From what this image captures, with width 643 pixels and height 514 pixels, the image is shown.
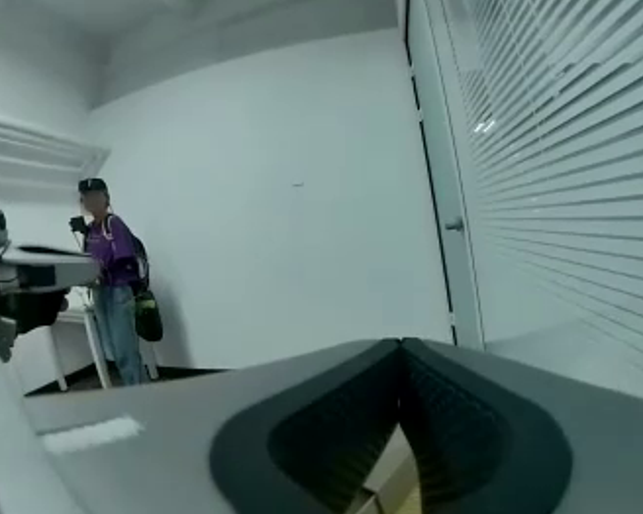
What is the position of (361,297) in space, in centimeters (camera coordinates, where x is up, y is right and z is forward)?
(-27.1, 25.9, 199.3)

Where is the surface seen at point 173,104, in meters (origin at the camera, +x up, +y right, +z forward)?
(1.176, -1.283, 2.237)

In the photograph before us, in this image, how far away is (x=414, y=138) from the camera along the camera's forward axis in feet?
5.63

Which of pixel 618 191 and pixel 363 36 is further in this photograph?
pixel 363 36

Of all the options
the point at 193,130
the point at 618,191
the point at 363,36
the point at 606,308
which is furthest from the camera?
the point at 193,130

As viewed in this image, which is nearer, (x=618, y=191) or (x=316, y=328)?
(x=618, y=191)

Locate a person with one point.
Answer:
[116, 281]

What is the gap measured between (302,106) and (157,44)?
1.73 meters

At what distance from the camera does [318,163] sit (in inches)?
76.24

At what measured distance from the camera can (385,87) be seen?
171.8cm

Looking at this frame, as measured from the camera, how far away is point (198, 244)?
2.31 metres

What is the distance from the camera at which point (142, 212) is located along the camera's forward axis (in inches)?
96.90

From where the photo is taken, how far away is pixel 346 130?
72.66 inches

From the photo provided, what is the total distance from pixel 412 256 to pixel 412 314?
1.300 feet

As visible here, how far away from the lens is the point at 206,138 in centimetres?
217.1

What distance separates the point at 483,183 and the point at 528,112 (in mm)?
328

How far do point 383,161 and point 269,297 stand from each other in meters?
1.23

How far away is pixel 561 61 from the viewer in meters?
0.25
